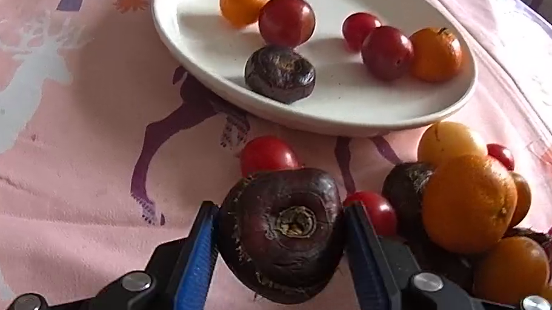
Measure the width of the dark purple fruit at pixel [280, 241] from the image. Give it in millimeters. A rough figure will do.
37
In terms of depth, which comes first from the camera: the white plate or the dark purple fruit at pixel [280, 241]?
dark purple fruit
